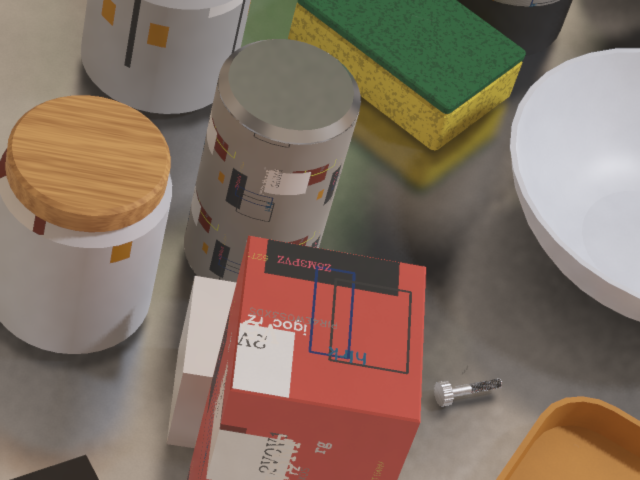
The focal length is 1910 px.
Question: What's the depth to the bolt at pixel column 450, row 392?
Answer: From the look of it, the bolt at pixel column 450, row 392 is 911 millimetres from the camera.

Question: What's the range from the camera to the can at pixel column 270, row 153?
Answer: The photo places the can at pixel column 270, row 153 at a depth of 854 millimetres.

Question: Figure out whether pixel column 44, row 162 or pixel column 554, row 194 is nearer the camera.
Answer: Between pixel column 554, row 194 and pixel column 44, row 162, the lens is nearest to pixel column 44, row 162.

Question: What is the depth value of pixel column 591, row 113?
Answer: The camera is separated from pixel column 591, row 113 by 1030 millimetres.

